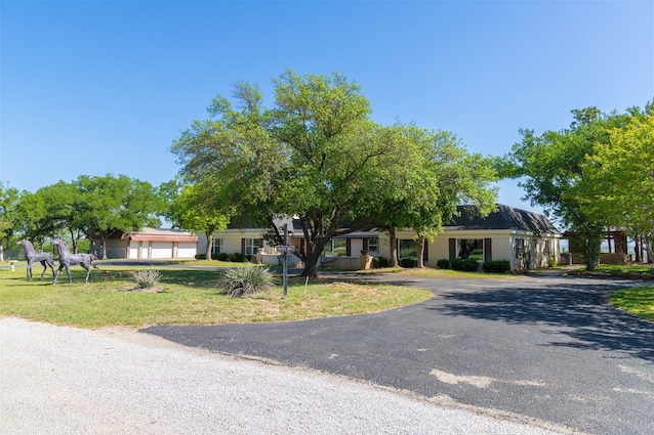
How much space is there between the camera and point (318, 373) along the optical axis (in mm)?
6043

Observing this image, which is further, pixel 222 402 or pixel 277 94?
pixel 277 94

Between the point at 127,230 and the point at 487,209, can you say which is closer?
the point at 487,209

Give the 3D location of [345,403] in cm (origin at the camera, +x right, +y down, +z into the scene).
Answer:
(22, 218, 483)

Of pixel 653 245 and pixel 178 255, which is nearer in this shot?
pixel 653 245

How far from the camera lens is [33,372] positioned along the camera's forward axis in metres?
5.82

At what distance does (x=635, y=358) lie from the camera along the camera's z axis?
686cm

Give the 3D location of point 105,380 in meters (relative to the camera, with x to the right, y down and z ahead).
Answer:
(-2.95, 2.17, 5.50)

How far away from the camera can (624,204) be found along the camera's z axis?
608 inches

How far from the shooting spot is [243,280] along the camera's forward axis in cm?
1300

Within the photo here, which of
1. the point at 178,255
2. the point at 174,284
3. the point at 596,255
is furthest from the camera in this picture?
the point at 178,255

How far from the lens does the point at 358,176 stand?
16234mm

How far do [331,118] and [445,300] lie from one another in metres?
8.47

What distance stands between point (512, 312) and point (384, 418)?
8.30 m

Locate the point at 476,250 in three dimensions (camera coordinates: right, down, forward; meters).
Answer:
(10.62, 2.33, 29.44)

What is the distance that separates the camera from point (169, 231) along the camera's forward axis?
59.1 metres

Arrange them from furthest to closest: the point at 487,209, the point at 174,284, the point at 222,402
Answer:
the point at 487,209
the point at 174,284
the point at 222,402

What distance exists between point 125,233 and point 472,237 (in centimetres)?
3919

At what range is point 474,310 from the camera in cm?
1162

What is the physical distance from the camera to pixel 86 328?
888cm

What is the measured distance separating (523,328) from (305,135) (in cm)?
1085

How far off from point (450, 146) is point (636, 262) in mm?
28704

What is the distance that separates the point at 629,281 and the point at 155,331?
912 inches
